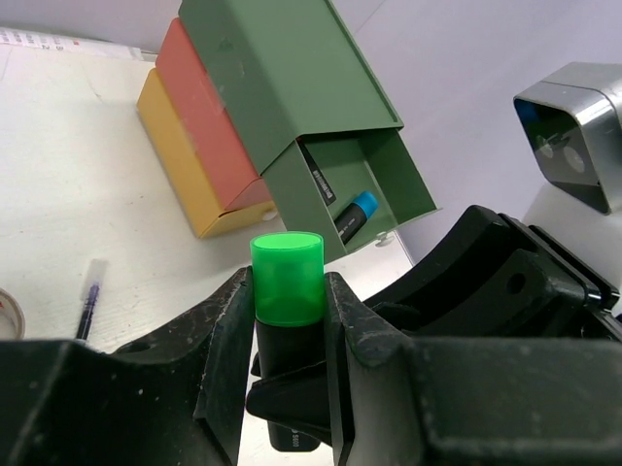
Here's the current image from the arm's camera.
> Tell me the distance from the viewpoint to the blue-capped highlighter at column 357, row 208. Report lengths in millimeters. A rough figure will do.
421 mm.
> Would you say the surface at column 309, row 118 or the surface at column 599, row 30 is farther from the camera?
The surface at column 599, row 30.
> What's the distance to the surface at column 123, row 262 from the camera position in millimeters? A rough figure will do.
407 mm.
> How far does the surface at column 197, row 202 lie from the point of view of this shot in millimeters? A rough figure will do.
442 mm.
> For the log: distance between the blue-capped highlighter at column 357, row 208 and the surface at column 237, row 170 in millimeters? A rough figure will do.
136 mm.
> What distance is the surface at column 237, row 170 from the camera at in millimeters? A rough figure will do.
377 mm.
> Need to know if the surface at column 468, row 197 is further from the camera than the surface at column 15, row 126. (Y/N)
Y.
